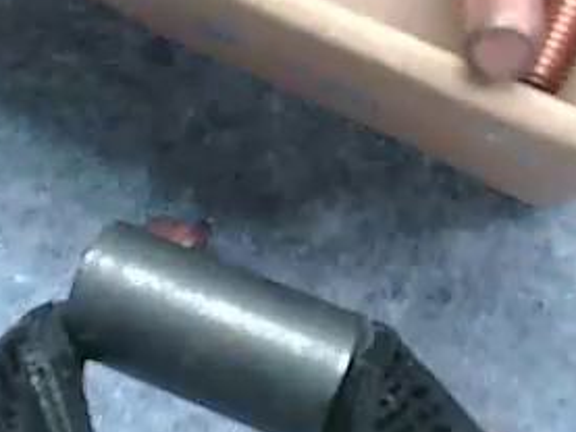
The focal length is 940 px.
which is nearer, the black sleeve @ 213,335 or the spot at 159,117
the black sleeve @ 213,335
Not the pixel distance, the real one: how far is the spot at 73,352 from the black sleeve @ 213,335? Roughly is fine.
about 18 mm
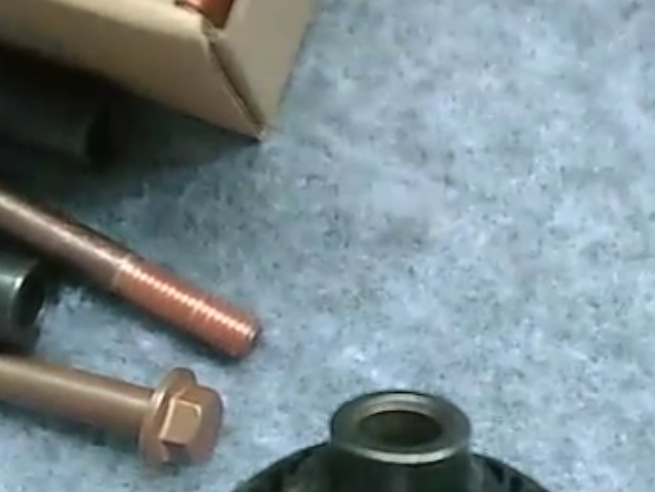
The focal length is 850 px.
Not the pixel distance, the real one: how far is the spot at 608,163 from the spot at 2,364? Roughly is fine.
about 129 mm
